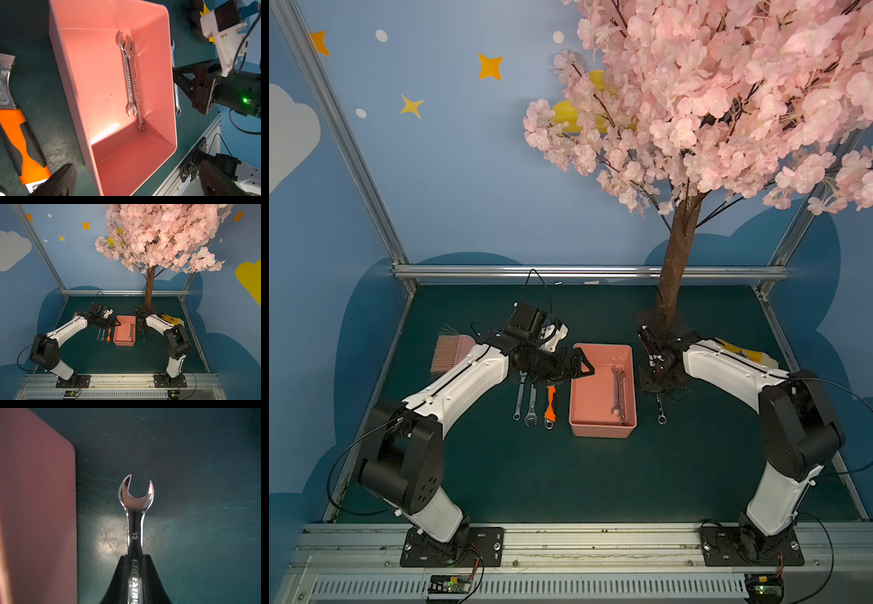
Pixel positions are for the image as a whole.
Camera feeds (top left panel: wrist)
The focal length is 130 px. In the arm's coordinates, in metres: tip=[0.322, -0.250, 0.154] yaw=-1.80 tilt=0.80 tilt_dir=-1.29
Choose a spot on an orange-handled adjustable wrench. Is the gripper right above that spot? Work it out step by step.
Orange-handled adjustable wrench: at (18, 141)
Spot straight below the gripper: (79, 114)
Offset right in the picture ~ -0.071 m
Offset up in the picture ~ -0.012 m
Picture right, in the arm's axes = (cos(yaw), sin(yaw)) = (cos(-1.80), sin(-1.80)) = (-0.227, -0.974)
Picture up, in the arm's axes = (-sin(yaw), cos(yaw)) = (0.974, -0.227)
Move = offset right * picture right + offset up * picture up = -0.071 * (-0.227, -0.974) + (-0.012) * (0.974, -0.227) = (0.004, 0.072) m
New position = tip + move = (0.322, -0.250) + (0.004, 0.072) = (0.326, -0.178) m
Distance to move = sqrt(0.004**2 + 0.072**2) = 0.072 m
Lined up (within 0.02 m)? 0.072 >= 0.02, so no
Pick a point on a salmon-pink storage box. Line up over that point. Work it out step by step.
Salmon-pink storage box: at (96, 67)
Spot straight below the gripper: (79, 114)
Offset right in the picture ~ 0.030 m
Offset up in the picture ~ 0.069 m
Picture right, in the arm's axes = (cos(yaw), sin(yaw)) = (cos(-1.80), sin(-1.80)) = (-0.227, -0.974)
Picture up, in the arm's axes = (-sin(yaw), cos(yaw)) = (0.974, -0.227)
Move = offset right * picture right + offset up * picture up = 0.030 * (-0.227, -0.974) + 0.069 * (0.974, -0.227) = (0.060, -0.045) m
New position = tip + move = (0.322, -0.250) + (0.060, -0.045) = (0.382, -0.295) m
Distance to move = sqrt(0.060**2 + (-0.045)**2) = 0.075 m
Already lined up (within 0.02 m)? 0.075 >= 0.02, so no
